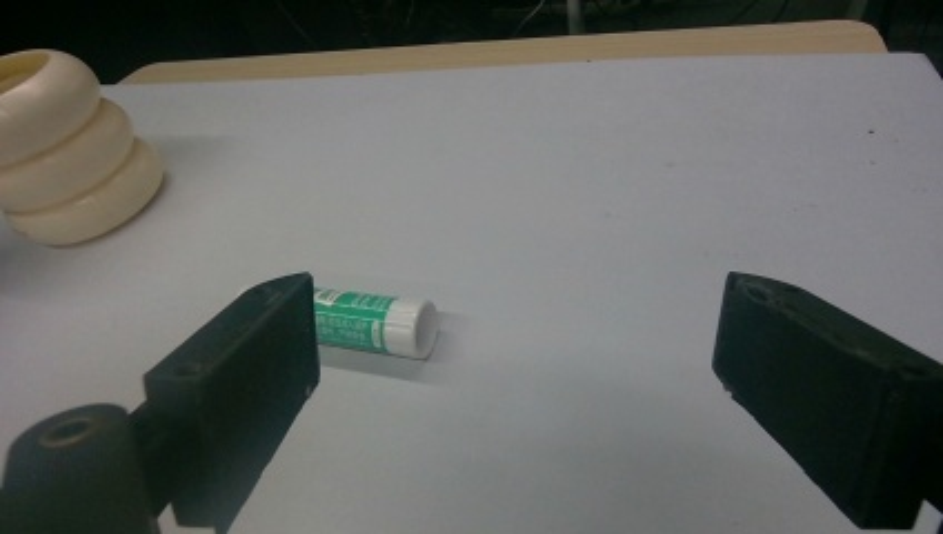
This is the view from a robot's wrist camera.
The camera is 17.9 cm above the table.
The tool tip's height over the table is 9.2 cm.
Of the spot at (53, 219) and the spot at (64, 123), the spot at (53, 219) is lower.
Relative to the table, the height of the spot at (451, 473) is 0.0 cm.
